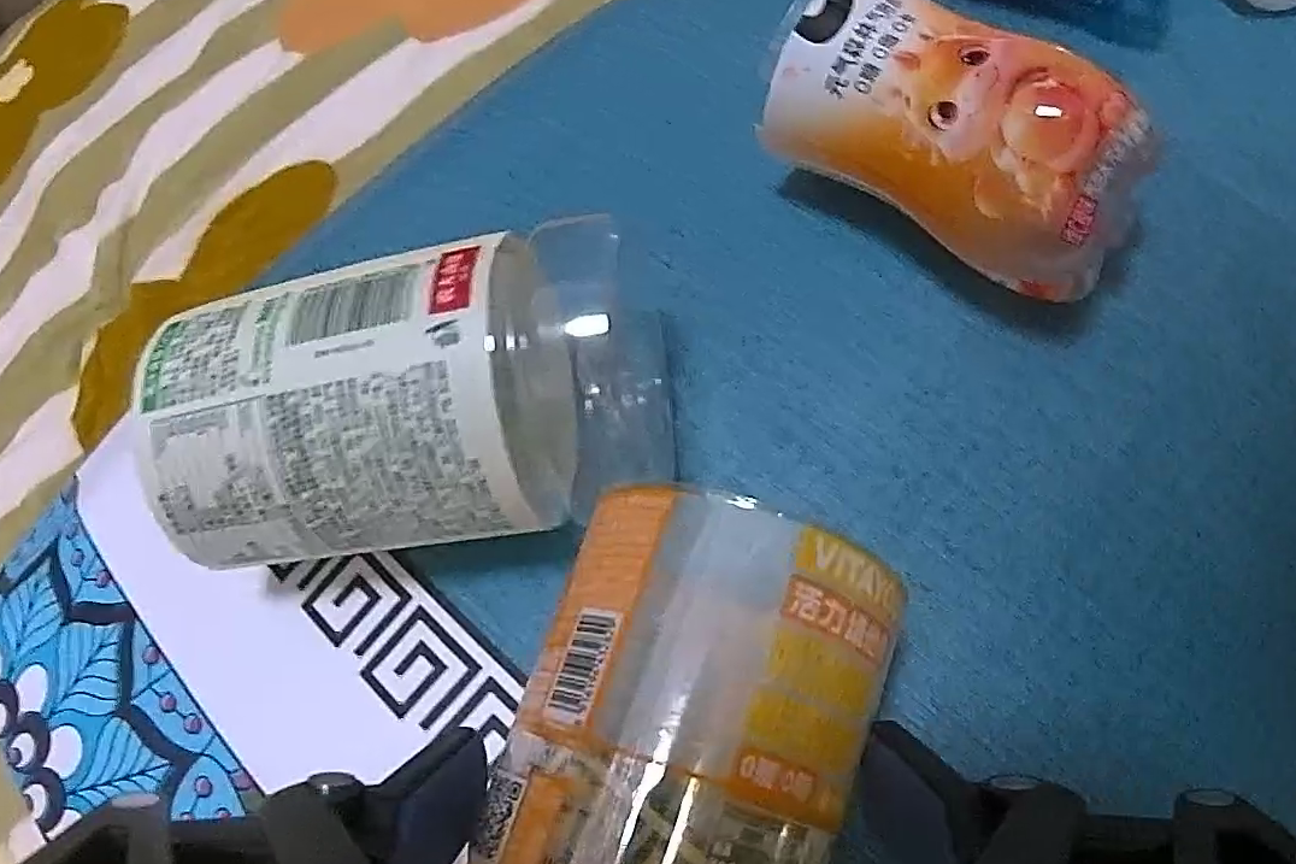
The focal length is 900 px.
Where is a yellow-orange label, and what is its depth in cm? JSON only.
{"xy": [691, 742], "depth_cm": 12.2}
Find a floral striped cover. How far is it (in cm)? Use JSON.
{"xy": [210, 7], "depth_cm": 61.6}
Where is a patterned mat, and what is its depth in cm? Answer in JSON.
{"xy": [89, 658], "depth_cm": 21.0}
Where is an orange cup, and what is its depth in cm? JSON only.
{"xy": [968, 128], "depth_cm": 16.7}
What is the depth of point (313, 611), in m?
0.20
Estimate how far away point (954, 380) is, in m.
0.20
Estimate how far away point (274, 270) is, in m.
0.26
